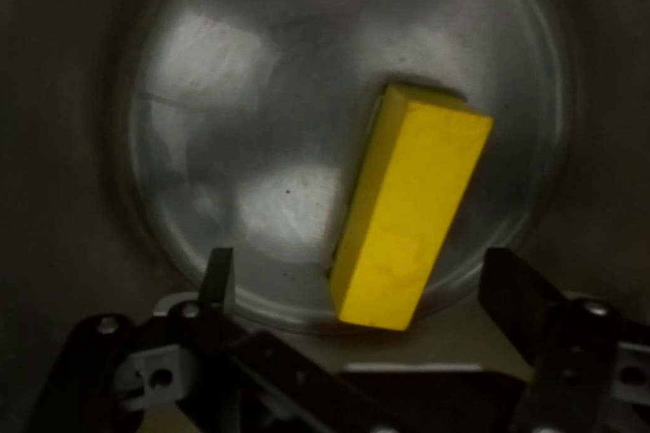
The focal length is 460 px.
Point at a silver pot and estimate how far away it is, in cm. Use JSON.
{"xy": [120, 119], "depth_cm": 15.8}
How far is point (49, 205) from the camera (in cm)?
13.3
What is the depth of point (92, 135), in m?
0.15
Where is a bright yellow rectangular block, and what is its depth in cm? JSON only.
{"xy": [430, 132], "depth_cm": 13.5}
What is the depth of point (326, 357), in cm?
18.5
